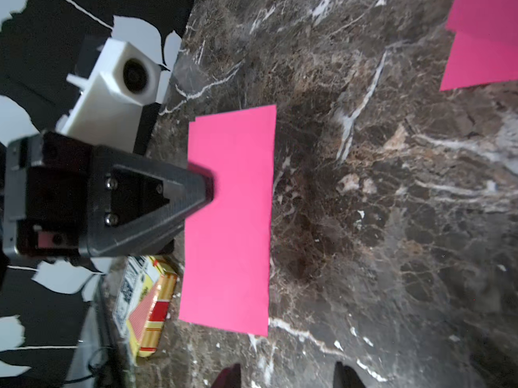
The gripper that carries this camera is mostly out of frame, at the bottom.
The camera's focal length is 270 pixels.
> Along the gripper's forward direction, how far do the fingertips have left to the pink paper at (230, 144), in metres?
0.092
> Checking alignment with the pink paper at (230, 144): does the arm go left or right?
left
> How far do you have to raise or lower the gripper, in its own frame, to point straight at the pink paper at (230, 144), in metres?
up by 0.059
